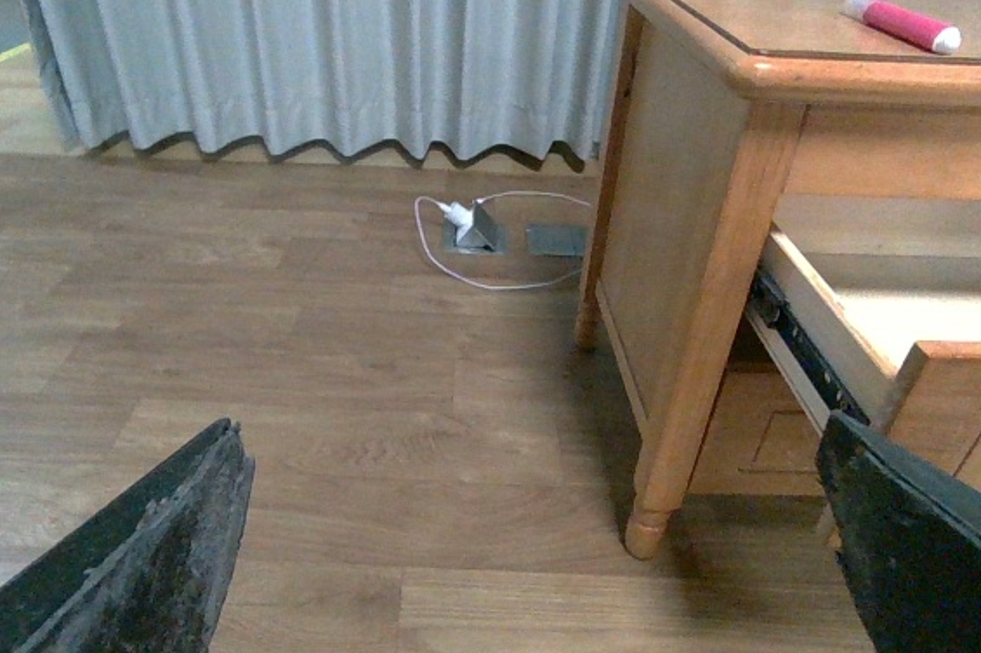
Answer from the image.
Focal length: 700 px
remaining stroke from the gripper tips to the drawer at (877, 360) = 22.9 cm.
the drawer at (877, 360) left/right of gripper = Right.
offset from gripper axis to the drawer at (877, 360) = 21.8 cm right / 14.0 cm down.
